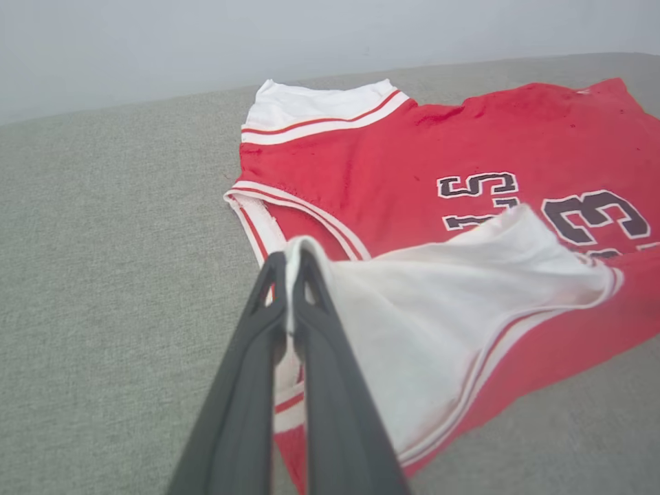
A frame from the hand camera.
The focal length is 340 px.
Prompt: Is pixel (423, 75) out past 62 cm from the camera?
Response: no

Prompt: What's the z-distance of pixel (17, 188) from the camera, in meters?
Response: 0.255 m

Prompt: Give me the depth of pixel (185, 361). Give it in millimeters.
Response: 184 mm

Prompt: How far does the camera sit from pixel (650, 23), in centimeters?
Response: 70.5 cm

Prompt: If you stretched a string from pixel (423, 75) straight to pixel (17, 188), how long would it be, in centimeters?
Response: 43.6 cm

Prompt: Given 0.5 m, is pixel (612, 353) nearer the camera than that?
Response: yes

